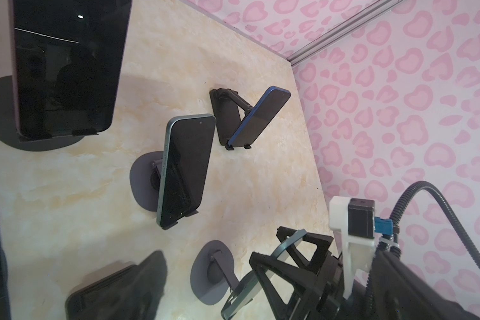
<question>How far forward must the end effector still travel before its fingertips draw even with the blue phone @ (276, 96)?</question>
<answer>Around 0.314 m forward.</answer>
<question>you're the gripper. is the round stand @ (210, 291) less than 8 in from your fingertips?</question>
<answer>nope</answer>
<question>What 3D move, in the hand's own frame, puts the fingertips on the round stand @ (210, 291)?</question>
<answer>Go 0.090 m left, 0.264 m down and 0.143 m forward.</answer>
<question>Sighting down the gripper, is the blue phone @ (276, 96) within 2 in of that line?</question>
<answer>yep</answer>
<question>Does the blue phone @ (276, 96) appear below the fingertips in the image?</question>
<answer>Nope.</answer>
